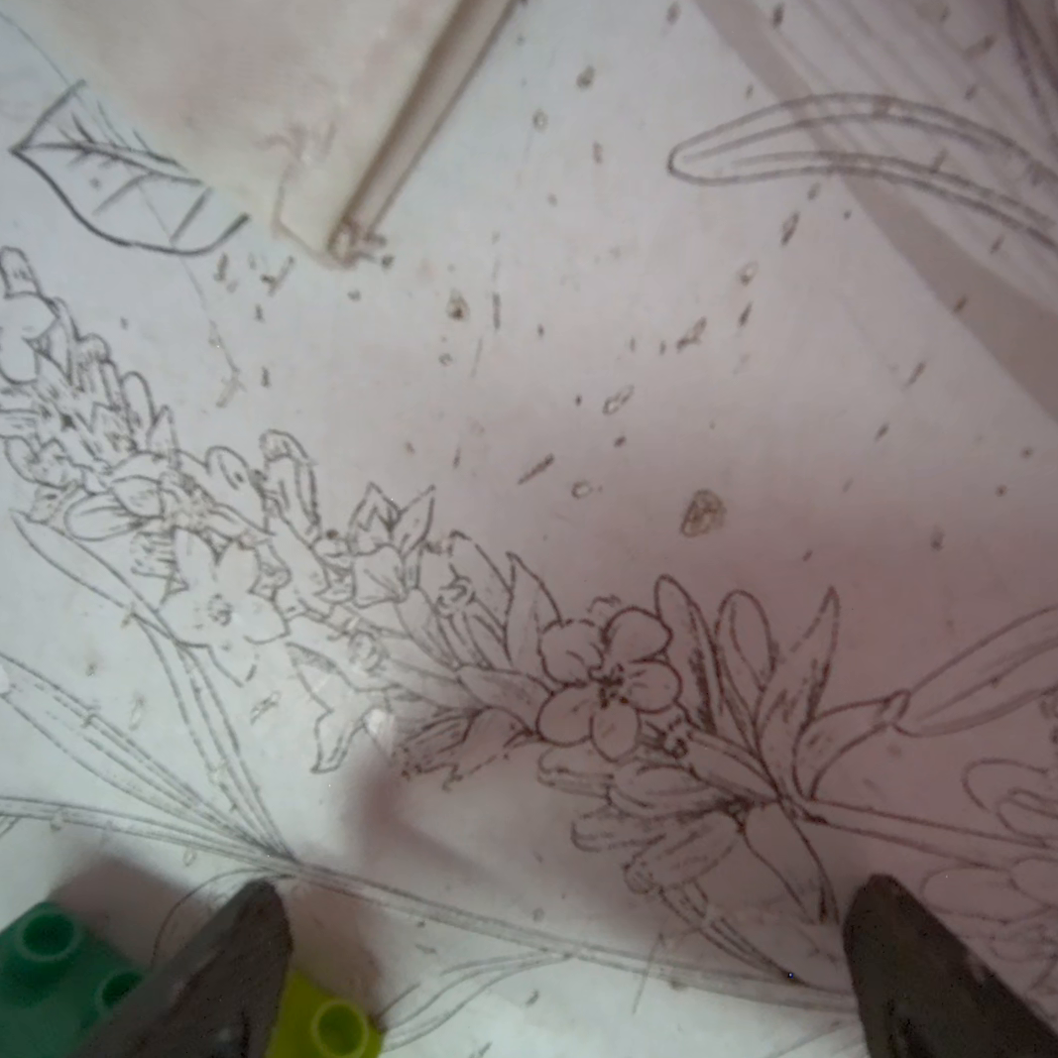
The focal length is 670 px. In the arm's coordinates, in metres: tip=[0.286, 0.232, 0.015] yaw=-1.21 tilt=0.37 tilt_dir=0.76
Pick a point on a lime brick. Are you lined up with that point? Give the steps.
Lime brick: pixel (319, 1050)
Going straight down, the gripper lands at: (577, 884)
Gap right in the picture: about -0.041 m
Gap up in the picture: about -0.026 m
Picture right, in the arm's axes = (cos(yaw), sin(yaw)) = (cos(-1.21), sin(-1.21)) = (0.353, -0.936)
Picture up, in the arm's axes = (-sin(yaw), cos(yaw)) = (0.936, 0.353)
Move = gap right * picture right + gap up * picture up = -0.041 * (0.353, -0.936) + (-0.026) * (0.936, 0.353) = (-0.039, 0.029) m
Target = tip + move = (0.286, 0.232) + (-0.039, 0.029) = (0.247, 0.261) m
Length of the move = sqrt((-0.039)^2 + 0.029^2) = 0.049 m
Lined up (within 0.02 m)? 0.049 >= 0.02, so no
